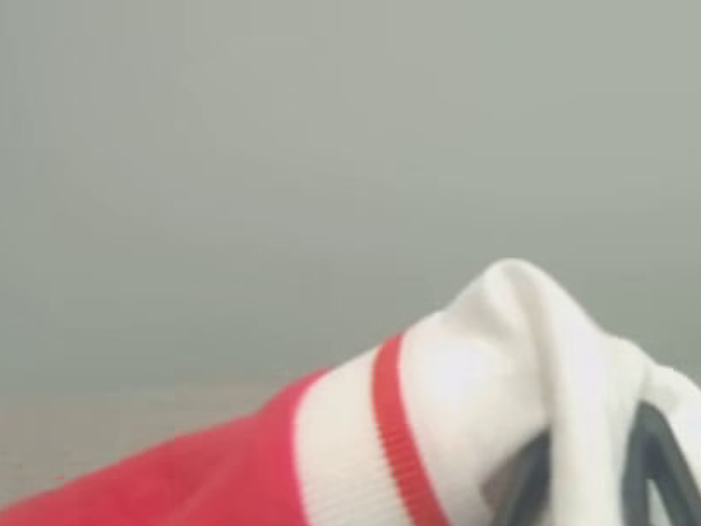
[INFO] sensor-to-spot at pixel (147, 194) distance: 73.2 centimetres
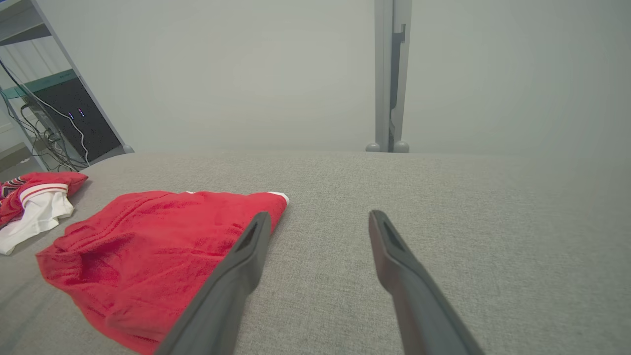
[INFO] sensor-to-dark rack seen at (86, 119) distance: 145.6 centimetres
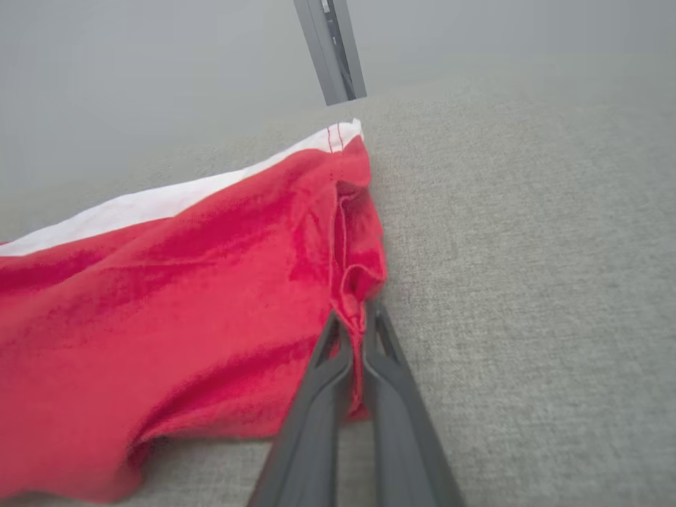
[INFO] sensor-to-red fabric seen at (184, 296) distance: 14.1 centimetres
